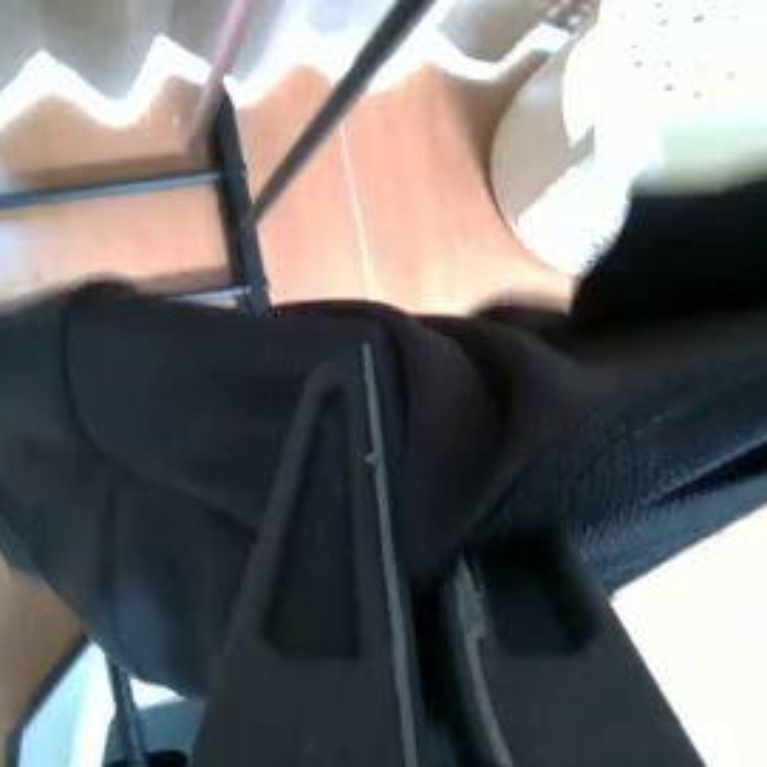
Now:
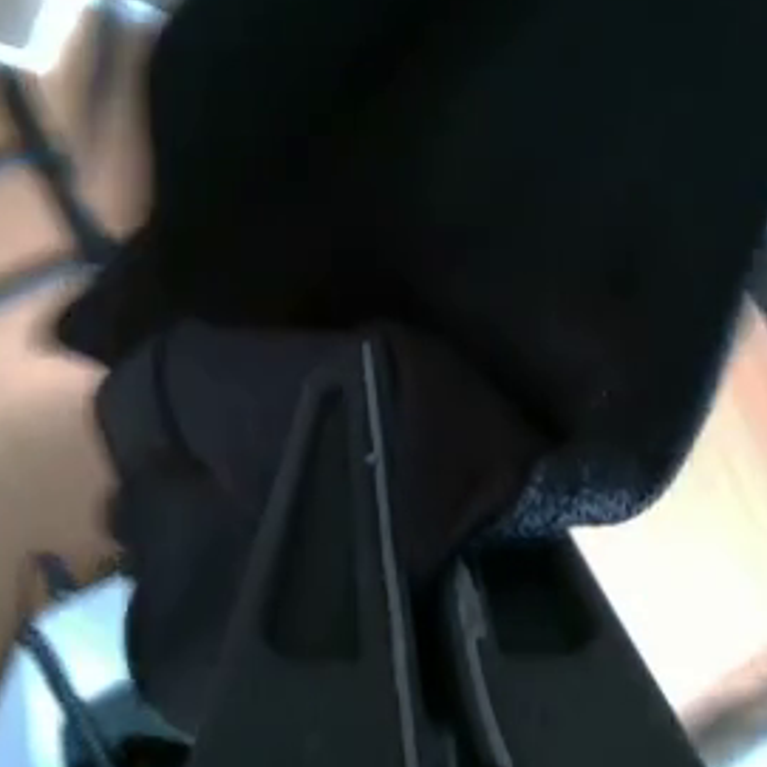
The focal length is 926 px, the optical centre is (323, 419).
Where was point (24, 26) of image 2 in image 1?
[245, 62]
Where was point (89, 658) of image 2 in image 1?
hidden
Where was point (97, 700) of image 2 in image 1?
[147, 705]
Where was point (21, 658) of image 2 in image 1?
[88, 645]
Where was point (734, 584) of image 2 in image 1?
out of view
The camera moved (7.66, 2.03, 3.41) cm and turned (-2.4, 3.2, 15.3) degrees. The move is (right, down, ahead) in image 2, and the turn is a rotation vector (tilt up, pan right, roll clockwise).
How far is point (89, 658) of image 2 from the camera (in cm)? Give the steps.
In image 1: hidden, so can't triangulate
Estimated depth ≈ 94.7 cm
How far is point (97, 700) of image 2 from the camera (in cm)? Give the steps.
In image 1: (147, 705)
Lens distortion: small
With the camera's turn undone = (147, 705) rotated by (2.4, -3.2, -15.3) degrees = (173, 709)
Parallax in x = 173 - 97 = 76 px
Pixels from centre = 173 - 323 = -150 px
Depth = (focal length * move right - pixels from centre * move ahead) / parallax = (926 * 7.66 - (-150) * 3.41) / 76 = (7093.16 - (-511.5)) / 76 = 7604.66 / 76 = 100.1 cm
